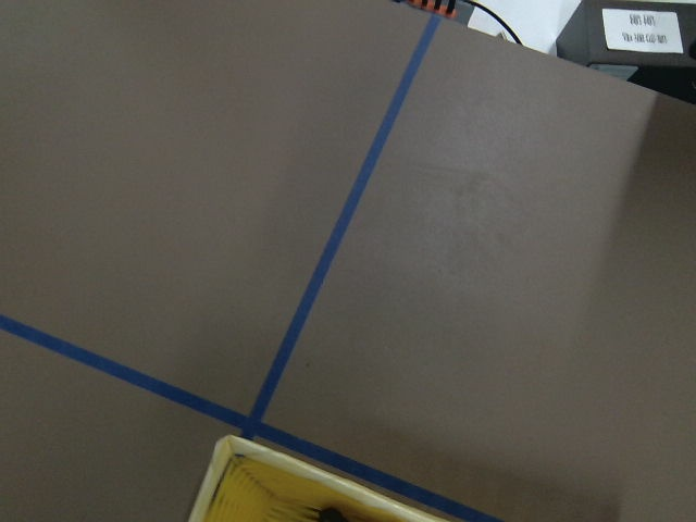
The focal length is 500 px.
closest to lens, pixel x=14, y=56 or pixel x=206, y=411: pixel x=206, y=411
